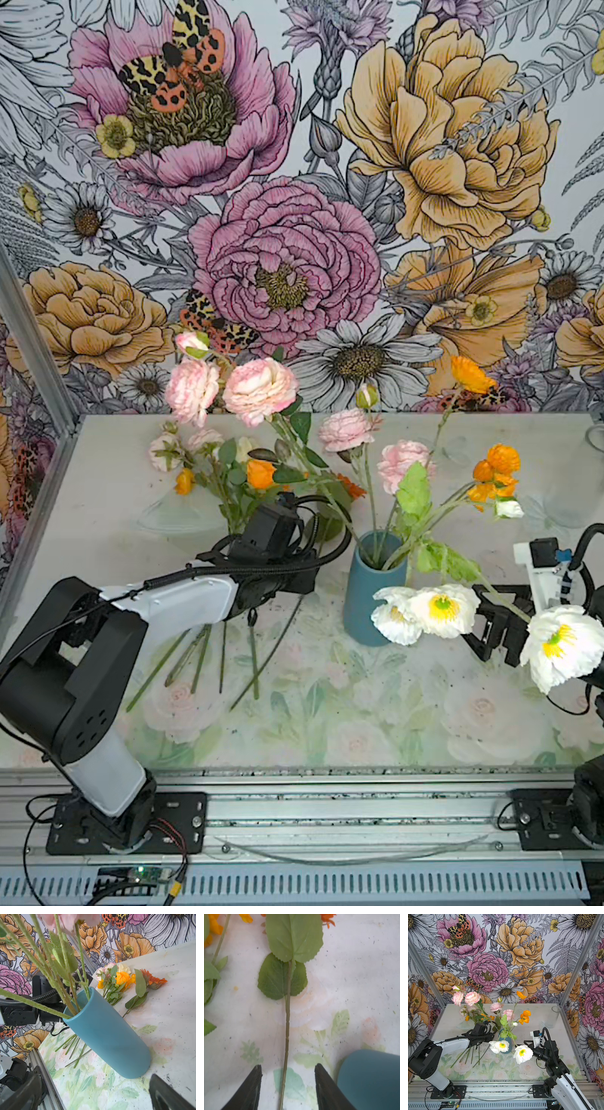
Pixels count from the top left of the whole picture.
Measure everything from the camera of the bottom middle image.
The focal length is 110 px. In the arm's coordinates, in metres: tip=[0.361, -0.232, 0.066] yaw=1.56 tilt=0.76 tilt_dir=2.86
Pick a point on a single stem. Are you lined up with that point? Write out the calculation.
Single stem: at (287, 1022)
Going straight down, the gripper lands at: (277, 1061)
Gap right in the image ≈ 0.012 m
Gap up in the image ≈ 0.047 m
Image right, in the arm's axes = (cos(yaw), sin(yaw)) = (cos(1.56), sin(1.56)) = (0.011, 1.000)
Image up, in the arm's axes = (-sin(yaw), cos(yaw)) = (-1.000, 0.011)
Move = gap right × image right + gap up × image up = 0.012 × (0.011, 1.000) + 0.047 × (-1.000, 0.011) = (-0.047, 0.013) m
Goal = tip + move = (0.361, -0.232) + (-0.047, 0.013) = (0.314, -0.219) m
Distance to move = √((-0.047)² + 0.013²) = 0.049 m
Lined up (within 0.02 m)? 0.049 ≥ 0.02, so no
